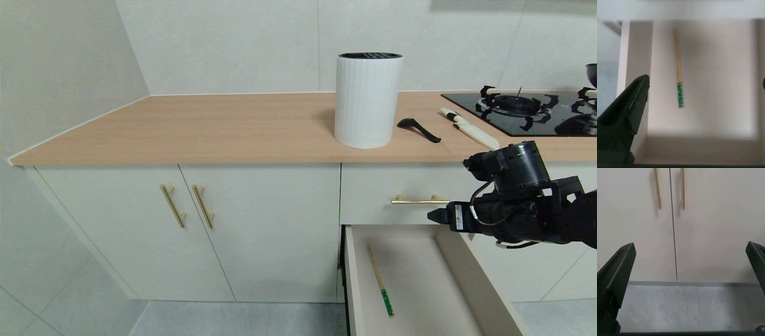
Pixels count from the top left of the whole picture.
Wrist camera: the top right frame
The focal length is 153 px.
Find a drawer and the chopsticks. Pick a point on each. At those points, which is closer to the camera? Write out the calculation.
Drawer: pixel (636, 70), depth ≈ 36.3 cm
Chopsticks: pixel (679, 70), depth ≈ 44.7 cm
Compare the depths: 36.3 < 44.7
Answer: drawer
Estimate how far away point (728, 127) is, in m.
0.421
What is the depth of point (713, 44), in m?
0.455
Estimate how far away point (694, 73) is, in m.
0.447
